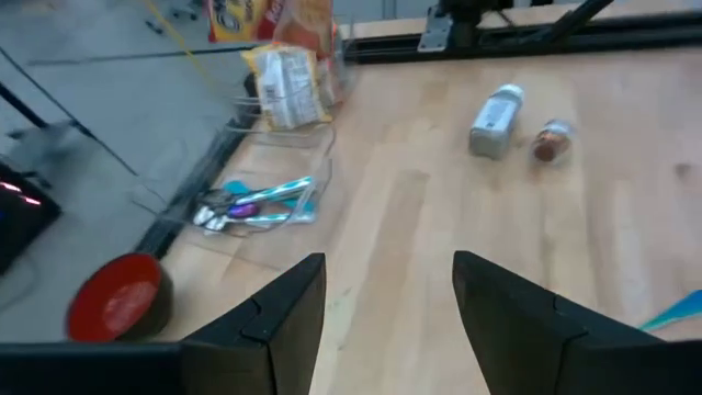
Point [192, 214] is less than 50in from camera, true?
yes
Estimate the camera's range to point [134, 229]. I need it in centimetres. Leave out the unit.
183.7
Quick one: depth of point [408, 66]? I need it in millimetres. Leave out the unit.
674
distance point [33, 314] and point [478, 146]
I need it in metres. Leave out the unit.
2.092
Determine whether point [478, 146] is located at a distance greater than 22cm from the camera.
yes
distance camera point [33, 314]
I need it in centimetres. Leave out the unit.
162.3
